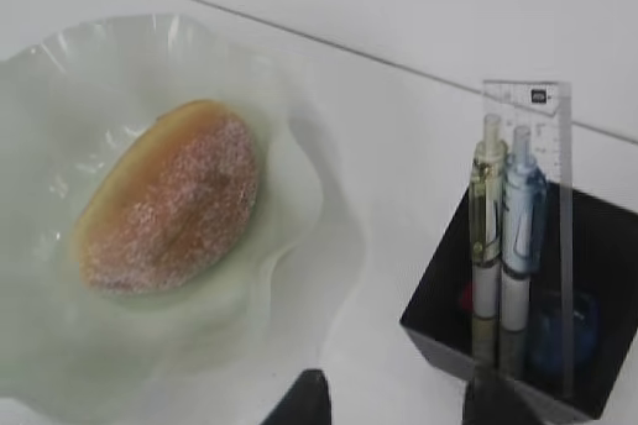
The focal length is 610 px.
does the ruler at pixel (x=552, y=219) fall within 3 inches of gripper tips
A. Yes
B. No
B
